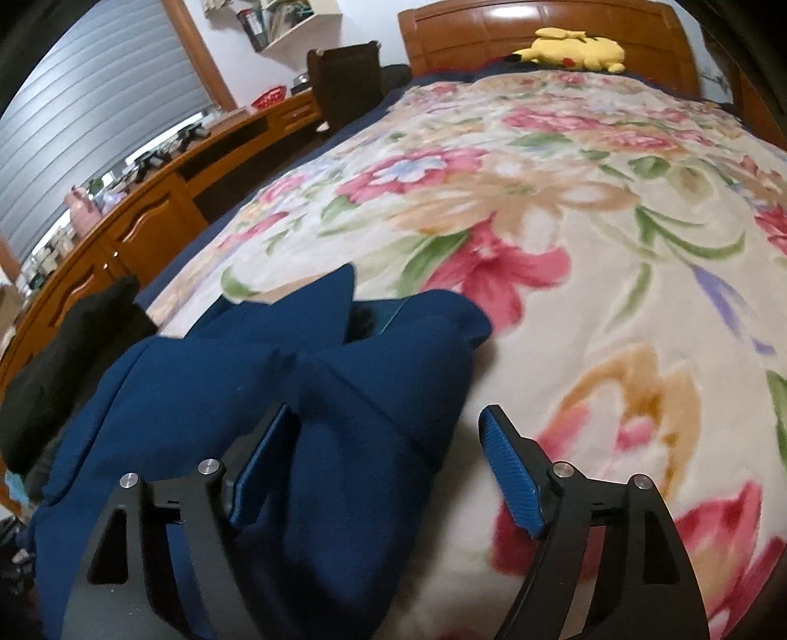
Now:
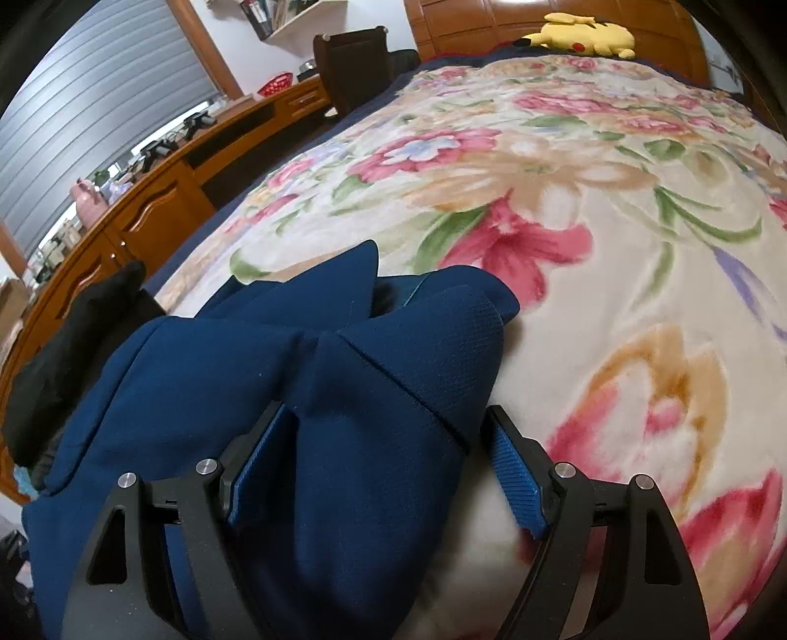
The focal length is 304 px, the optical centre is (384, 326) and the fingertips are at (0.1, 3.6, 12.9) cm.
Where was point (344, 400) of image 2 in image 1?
[326, 418]
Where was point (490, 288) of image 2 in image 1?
[463, 315]
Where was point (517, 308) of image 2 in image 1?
[487, 334]
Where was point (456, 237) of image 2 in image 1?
[438, 260]
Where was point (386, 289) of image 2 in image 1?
[367, 313]
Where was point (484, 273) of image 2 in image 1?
[462, 298]
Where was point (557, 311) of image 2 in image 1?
[532, 334]
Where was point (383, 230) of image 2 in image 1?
[368, 252]
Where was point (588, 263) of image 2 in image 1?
[564, 286]
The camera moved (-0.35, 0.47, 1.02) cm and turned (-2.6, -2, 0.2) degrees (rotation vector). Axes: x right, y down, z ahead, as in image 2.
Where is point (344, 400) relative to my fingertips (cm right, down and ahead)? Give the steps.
Match in image 1: (326, 418)
Lens distortion: small
With the camera's turn undone = (326, 418) rotated by (2.6, 2, -0.2) degrees = (338, 403)
Parallax in x = 338 - 344 = -6 px, too small to triangulate
Depth by eye ~ 10.6 cm
Right of the camera = (x - centre x) * depth / focal length = (344 - 384) * 10.6 / 304 = -1.4 cm
Down from the camera = (y - centre y) * depth / focal length = (400 - 326) * 10.6 / 304 = 2.6 cm
Offset = (right, down, depth) - fingertips = (-1.4, 2.6, 10.6) - (0.1, 3.6, 12.9) = (-1.5, -1.0, -2.3) cm
If I closed now, would that point be between the fingertips? maybe
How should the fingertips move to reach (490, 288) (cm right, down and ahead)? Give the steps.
Match in image 1: (463, 315)
Lens distortion: too large to triangulate
Depth by eye ~ 14.7 cm
Right of the camera ~ 5.4 cm
Down from the camera ~ -2.0 cm
Offset = (right, down, depth) - fingertips = (5.4, -2.0, 14.7) - (0.1, 3.6, 12.9) = (5.3, -5.6, 1.8) cm
If I closed now, would that point be between the fingertips? no
